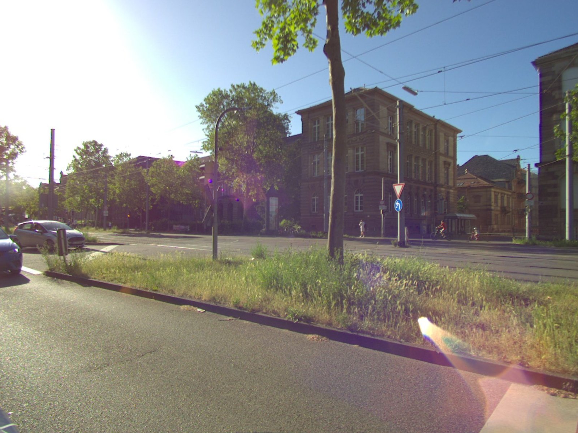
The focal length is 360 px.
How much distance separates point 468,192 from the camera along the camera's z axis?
77.4 metres

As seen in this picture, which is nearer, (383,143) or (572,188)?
(572,188)

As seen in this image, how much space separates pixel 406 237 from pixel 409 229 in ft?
1.80

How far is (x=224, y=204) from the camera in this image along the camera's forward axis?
7775 cm

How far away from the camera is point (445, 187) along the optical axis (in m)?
56.8

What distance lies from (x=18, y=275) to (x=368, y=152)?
37.8 metres

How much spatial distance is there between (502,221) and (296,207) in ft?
175

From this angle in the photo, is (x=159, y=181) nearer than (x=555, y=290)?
No

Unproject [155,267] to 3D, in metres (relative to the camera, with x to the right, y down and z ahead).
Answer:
(-3.46, 1.29, 9.14)

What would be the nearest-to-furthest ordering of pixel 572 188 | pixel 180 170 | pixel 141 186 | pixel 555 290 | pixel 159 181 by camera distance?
pixel 555 290 → pixel 572 188 → pixel 180 170 → pixel 159 181 → pixel 141 186

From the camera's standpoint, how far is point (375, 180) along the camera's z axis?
138 feet

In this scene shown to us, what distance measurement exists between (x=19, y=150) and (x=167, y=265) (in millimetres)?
39416

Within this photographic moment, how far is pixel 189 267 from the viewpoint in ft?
28.3

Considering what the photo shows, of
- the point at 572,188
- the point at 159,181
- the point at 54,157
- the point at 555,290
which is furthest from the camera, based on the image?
the point at 159,181

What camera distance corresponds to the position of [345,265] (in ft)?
20.0

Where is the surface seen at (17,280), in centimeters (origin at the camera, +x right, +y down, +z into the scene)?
(-666, 153, 840)

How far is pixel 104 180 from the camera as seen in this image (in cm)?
4740

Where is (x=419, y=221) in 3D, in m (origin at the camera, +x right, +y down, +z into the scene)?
(17.77, 0.61, 50.71)

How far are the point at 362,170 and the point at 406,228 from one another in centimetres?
2548

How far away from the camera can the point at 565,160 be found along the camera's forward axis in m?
31.0

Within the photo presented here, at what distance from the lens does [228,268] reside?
9155mm

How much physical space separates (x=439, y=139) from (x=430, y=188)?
7.71m
